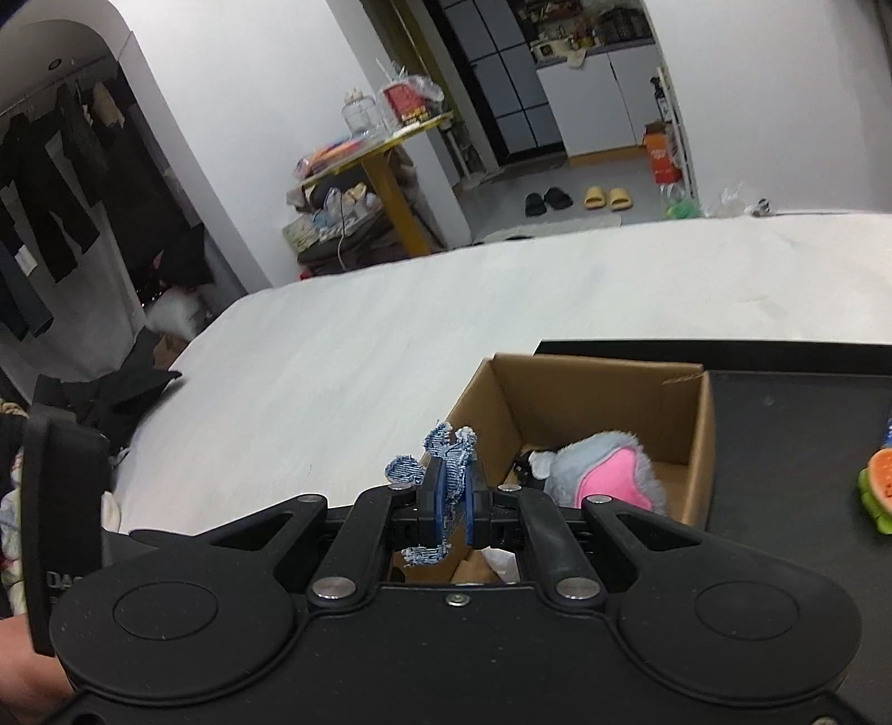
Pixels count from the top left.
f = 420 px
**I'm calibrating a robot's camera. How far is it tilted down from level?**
32°

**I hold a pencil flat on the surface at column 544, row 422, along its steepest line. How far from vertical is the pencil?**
4°

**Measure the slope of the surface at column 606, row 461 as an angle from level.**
11°

